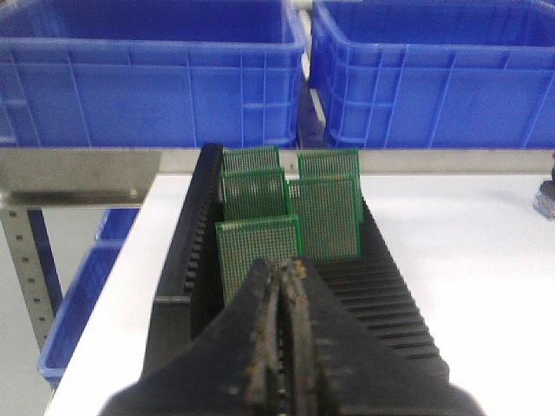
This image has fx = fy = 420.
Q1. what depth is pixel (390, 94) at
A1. 55.7 centimetres

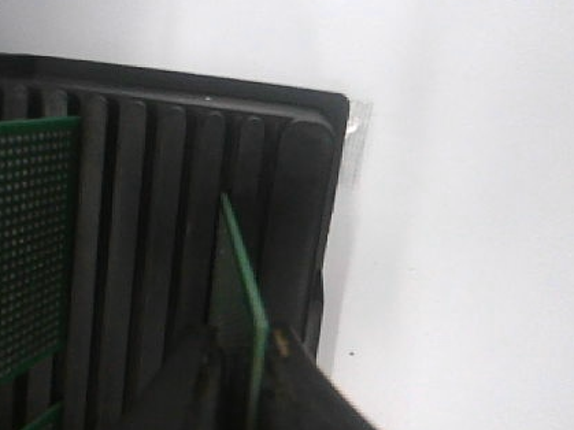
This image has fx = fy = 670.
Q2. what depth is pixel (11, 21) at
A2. 18.7 centimetres

